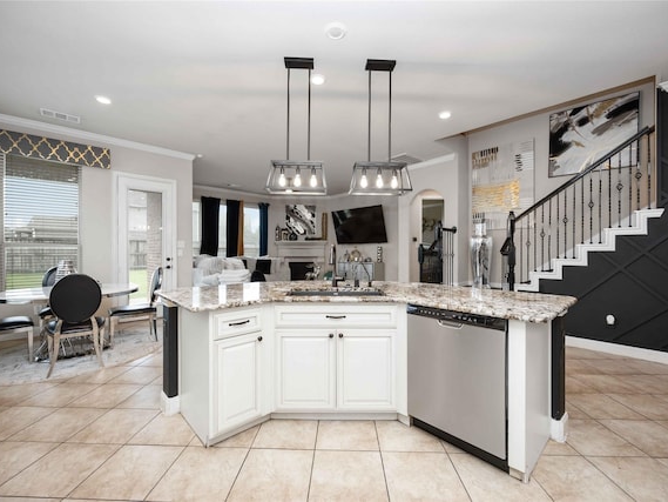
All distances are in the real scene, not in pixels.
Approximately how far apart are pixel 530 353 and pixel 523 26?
7.38 ft

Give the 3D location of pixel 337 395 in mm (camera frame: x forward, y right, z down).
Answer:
(2197, 28, 1000)

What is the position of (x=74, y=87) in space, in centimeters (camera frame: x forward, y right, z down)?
(323, -259, -163)

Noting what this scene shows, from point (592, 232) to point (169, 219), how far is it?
6.30m

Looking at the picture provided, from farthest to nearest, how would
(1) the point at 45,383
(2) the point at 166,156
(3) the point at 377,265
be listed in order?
(3) the point at 377,265 → (2) the point at 166,156 → (1) the point at 45,383

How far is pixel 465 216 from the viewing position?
18.1 feet

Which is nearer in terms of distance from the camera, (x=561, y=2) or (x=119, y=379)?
(x=561, y=2)

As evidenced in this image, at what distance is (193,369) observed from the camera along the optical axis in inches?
83.8

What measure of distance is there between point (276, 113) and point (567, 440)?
3996 millimetres

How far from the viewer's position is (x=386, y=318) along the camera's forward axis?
218 cm

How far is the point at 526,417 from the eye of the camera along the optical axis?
1.62 metres

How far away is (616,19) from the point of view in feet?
7.12

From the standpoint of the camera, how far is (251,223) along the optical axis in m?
9.14

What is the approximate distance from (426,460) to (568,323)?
324 centimetres

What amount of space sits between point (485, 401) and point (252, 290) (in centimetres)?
174

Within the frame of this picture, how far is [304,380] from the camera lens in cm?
221

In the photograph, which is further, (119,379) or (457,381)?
(119,379)

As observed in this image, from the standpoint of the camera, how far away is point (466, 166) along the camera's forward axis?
5.54 m

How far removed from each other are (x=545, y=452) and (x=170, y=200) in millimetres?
5644

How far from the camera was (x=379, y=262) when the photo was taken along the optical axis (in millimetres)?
8031

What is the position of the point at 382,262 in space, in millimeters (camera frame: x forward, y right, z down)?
(8084, 1243, 299)

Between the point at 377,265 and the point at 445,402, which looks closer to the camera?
the point at 445,402

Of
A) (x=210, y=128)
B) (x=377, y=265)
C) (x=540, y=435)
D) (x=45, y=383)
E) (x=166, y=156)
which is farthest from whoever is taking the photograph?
(x=377, y=265)
